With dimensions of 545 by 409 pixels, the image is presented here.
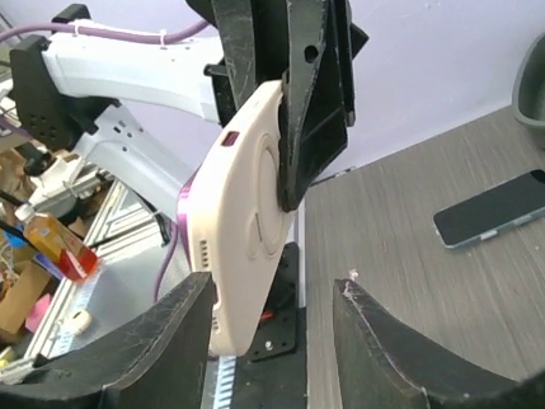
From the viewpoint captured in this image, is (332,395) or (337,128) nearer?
(337,128)

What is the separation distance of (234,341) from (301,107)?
131 mm

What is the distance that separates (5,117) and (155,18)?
271 millimetres

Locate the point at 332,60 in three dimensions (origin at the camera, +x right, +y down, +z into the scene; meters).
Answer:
(0.034, -0.081, 0.282)

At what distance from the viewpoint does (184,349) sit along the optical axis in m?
0.106

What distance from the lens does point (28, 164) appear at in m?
1.450

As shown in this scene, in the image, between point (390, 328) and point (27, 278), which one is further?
point (27, 278)

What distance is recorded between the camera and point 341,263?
0.684 meters

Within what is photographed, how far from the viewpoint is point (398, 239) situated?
2.170 feet

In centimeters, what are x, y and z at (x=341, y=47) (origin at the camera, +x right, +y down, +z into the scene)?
(4.0, -9.2, 29.6)

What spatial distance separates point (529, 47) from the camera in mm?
721

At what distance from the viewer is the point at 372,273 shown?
640mm

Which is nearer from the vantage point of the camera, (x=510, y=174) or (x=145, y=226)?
(x=510, y=174)

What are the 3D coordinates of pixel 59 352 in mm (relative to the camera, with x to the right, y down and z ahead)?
(-378, 263, 872)

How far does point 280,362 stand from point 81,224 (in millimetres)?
1178

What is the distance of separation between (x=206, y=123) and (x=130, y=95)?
16.83 inches

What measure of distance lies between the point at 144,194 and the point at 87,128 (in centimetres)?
9.6

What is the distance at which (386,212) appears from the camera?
0.713m

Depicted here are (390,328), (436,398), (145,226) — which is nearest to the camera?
(436,398)

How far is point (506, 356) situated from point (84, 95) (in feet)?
1.579

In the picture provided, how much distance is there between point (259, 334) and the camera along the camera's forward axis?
0.646 m

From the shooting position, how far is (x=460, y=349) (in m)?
0.499

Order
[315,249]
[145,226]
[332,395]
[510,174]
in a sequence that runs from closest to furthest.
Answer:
[332,395] < [510,174] < [315,249] < [145,226]
